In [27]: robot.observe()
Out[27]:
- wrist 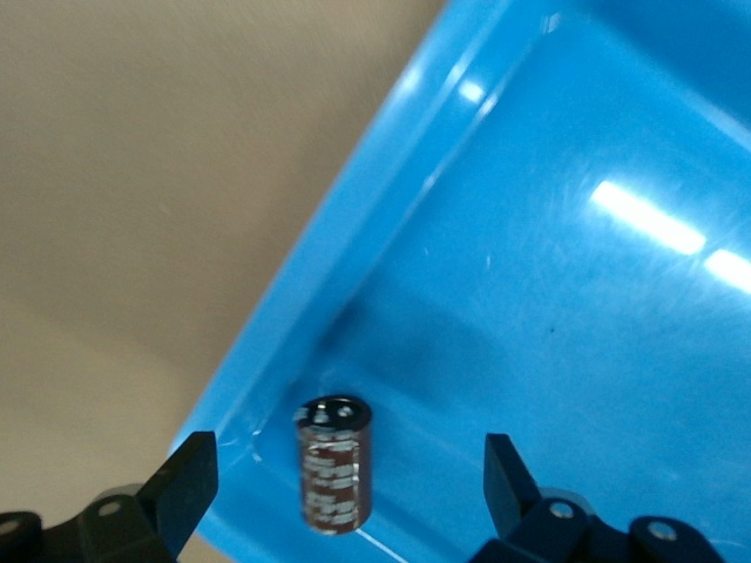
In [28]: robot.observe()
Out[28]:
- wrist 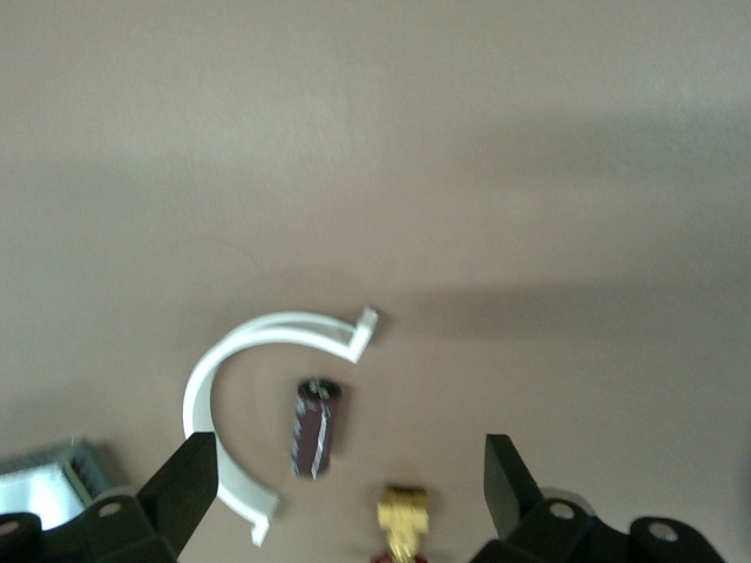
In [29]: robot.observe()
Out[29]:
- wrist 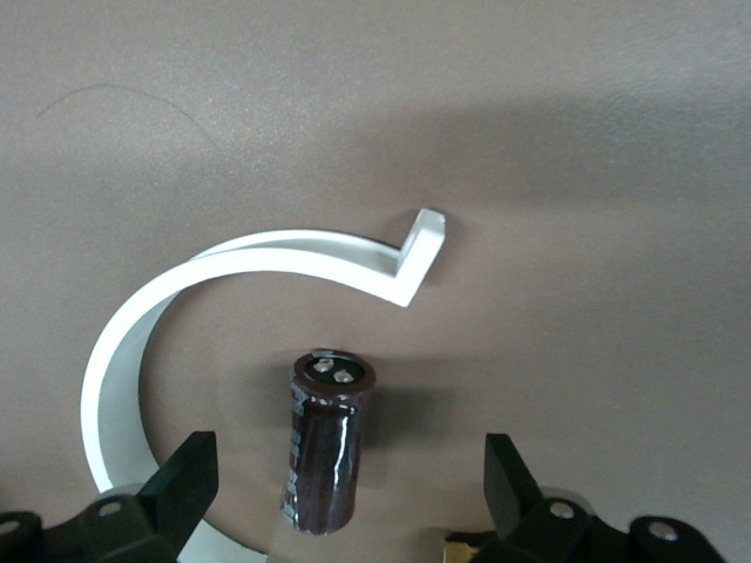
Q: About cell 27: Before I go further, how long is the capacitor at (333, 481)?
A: 5.0 cm
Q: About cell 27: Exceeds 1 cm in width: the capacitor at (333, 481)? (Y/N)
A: Y
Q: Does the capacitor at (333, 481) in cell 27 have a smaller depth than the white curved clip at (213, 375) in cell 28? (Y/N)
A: Y
